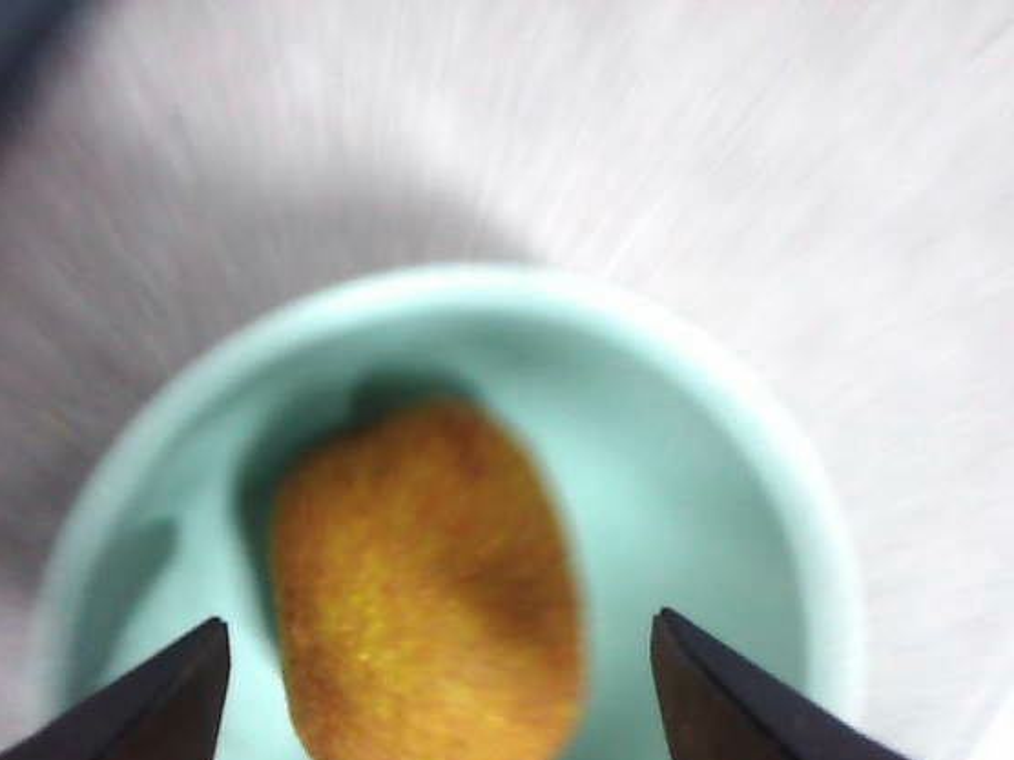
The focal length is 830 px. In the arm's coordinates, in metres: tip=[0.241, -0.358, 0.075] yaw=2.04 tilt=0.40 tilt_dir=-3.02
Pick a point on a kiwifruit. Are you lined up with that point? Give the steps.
Kiwifruit: at (427, 607)
Going straight down, the gripper lands at: (444, 628)
Gap right in the picture: about -0.003 m
Gap up in the picture: about 0.004 m
Picture right, in the arm's axes = (cos(yaw), sin(yaw)) = (cos(2.04), sin(2.04)) = (-0.452, 0.892)
Picture up, in the arm's axes = (-sin(yaw), cos(yaw)) = (-0.892, -0.452)
Move = gap right * picture right + gap up * picture up = -0.003 * (-0.452, 0.892) + 0.004 * (-0.892, -0.452) = (-0.002, -0.004) m
Target = tip + move = (0.241, -0.358) + (-0.002, -0.004) = (0.239, -0.362) m
Length of the move = sqrt((-0.002)^2 + (-0.004)^2) = 0.004 m
Lined up (within 0.02 m)? 0.004 < 0.02, so yes
